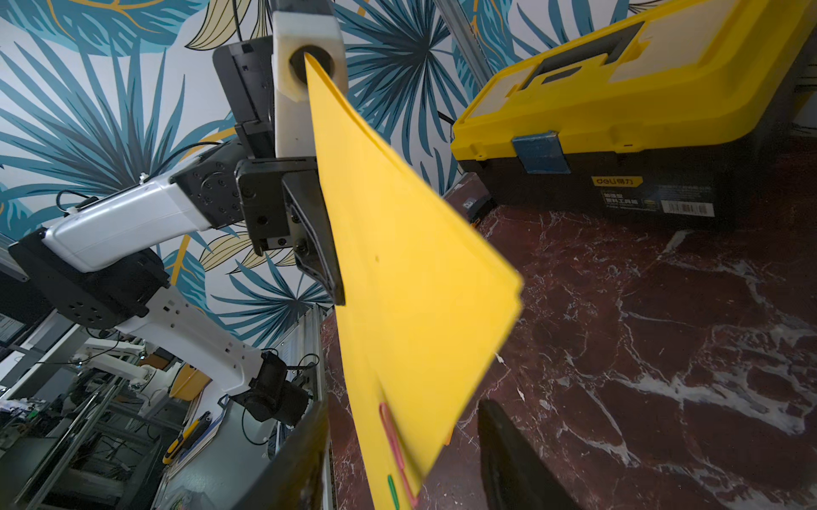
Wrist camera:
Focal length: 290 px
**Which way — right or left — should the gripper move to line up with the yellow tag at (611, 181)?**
right

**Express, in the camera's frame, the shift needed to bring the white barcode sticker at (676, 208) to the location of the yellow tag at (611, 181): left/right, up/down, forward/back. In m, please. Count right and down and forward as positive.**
-0.051, -0.033, 0.029

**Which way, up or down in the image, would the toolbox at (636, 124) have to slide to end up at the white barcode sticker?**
down

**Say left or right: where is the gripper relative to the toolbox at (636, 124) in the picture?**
left

